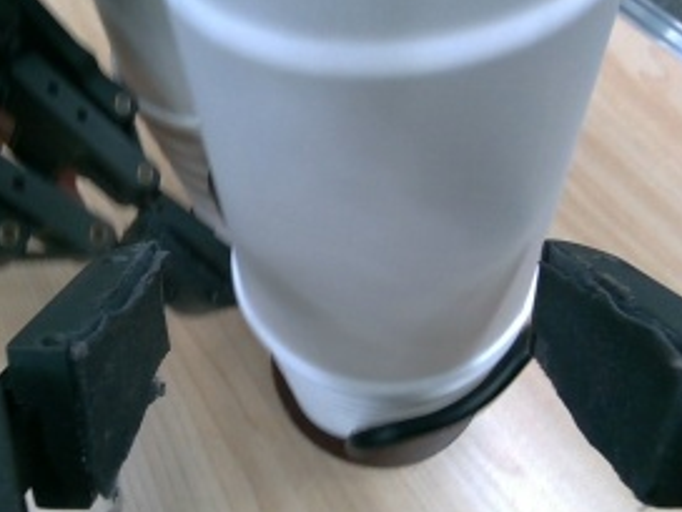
Input: Looking at this photo, what's the depth of the point at x=643, y=478? I need it in metres. Return JSON.
Output: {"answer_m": 0.076}
Input: Which is at less depth: the point at x=618, y=340 or the point at x=53, y=272? Return JSON.
Output: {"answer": "point at x=618, y=340"}
Input: Which of these is closer to the viewer: the point at x=71, y=320 or the point at x=517, y=465? Return JSON.
Output: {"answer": "point at x=71, y=320"}
Input: is the point at x=214, y=402 behind the point at x=3, y=420 depth-wise
Return JSON.
Output: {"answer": true}
